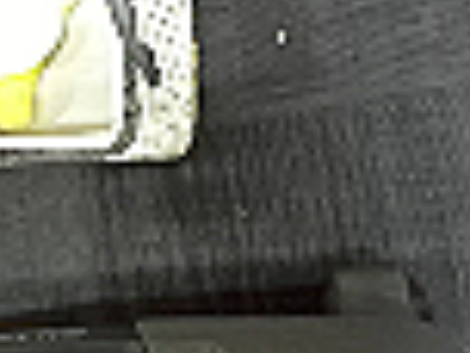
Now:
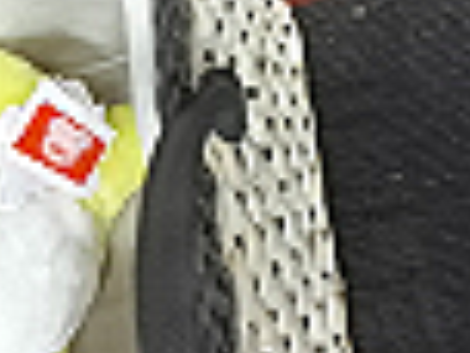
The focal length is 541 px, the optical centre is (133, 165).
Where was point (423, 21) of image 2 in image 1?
out of view
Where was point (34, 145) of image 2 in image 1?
out of view
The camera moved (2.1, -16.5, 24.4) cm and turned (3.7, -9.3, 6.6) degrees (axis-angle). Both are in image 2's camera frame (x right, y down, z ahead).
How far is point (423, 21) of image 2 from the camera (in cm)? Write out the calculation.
In image 1: out of view, so can't triangulate
Estimated depth ≈ 28.9 cm
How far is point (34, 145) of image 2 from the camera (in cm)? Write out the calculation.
In image 1: out of view, so can't triangulate
Estimated depth ≈ 25.0 cm
